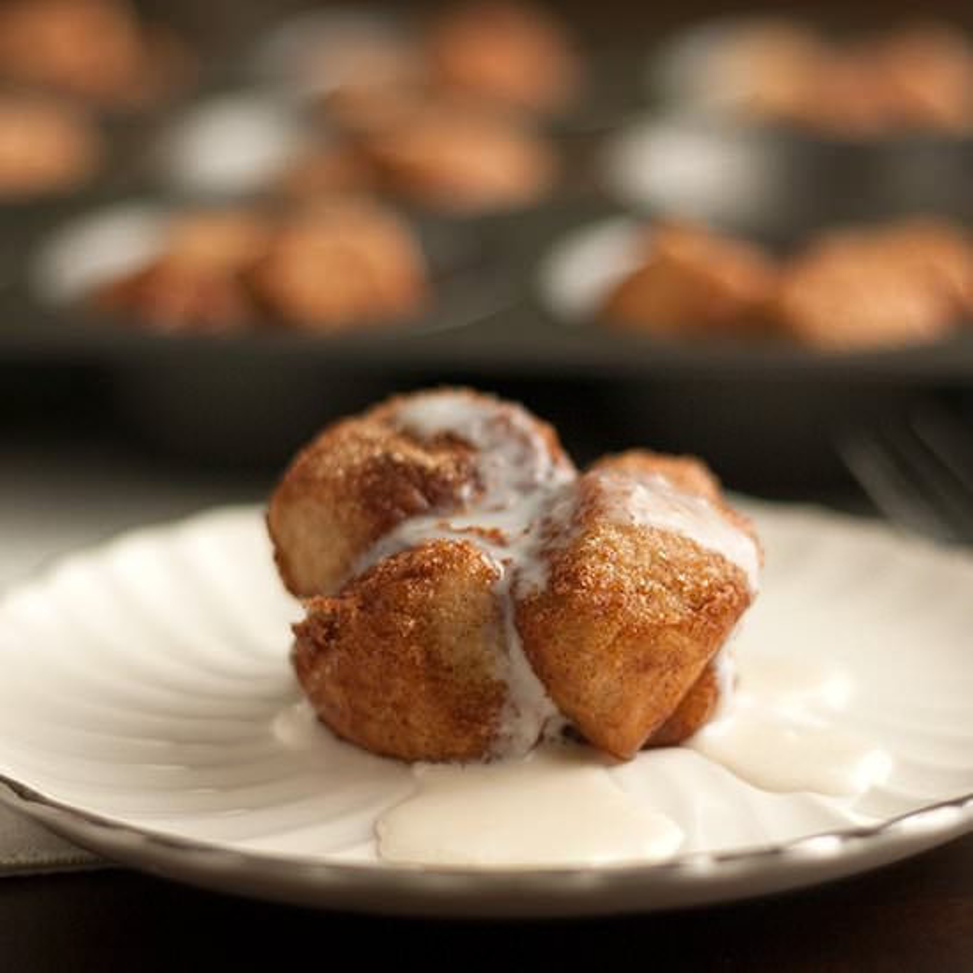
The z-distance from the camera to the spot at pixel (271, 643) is 18.2in.
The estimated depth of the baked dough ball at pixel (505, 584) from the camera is 15.7in.
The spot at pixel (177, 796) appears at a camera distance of 15.4in.
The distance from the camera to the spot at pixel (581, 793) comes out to 15.1in.
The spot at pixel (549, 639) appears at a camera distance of 15.4in.
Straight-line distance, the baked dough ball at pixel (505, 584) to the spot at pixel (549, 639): 0.5in.
